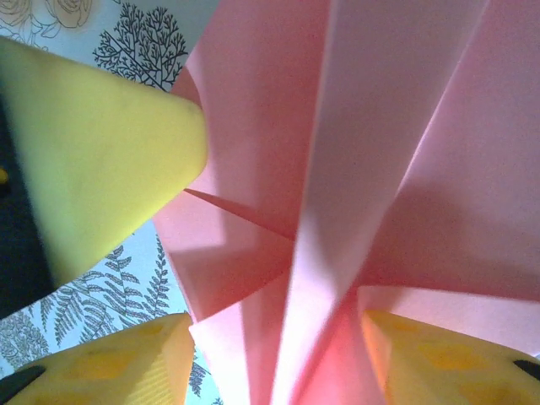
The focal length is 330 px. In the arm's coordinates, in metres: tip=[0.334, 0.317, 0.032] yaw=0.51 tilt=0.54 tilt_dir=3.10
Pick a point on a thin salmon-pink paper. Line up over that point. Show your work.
Thin salmon-pink paper: at (400, 215)
Spot straight below the gripper: (276, 327)
Error right in the picture: about 0.030 m
Error up in the picture: about 0.031 m
Picture right, in the arm's axes = (cos(yaw), sin(yaw)) = (cos(0.51), sin(0.51)) = (0.873, 0.488)
Picture up, in the arm's axes = (-sin(yaw), cos(yaw)) = (-0.488, 0.873)
Move = error right * picture right + error up * picture up = 0.030 * (0.873, 0.488) + 0.031 * (-0.488, 0.873) = (0.011, 0.042) m
Goal = tip + move = (0.334, 0.317) + (0.011, 0.042) = (0.345, 0.359) m
Length of the move = sqrt(0.011^2 + 0.042^2) = 0.043 m
Lined up before the move (within 0.02 m)? 0.043 >= 0.02, so no
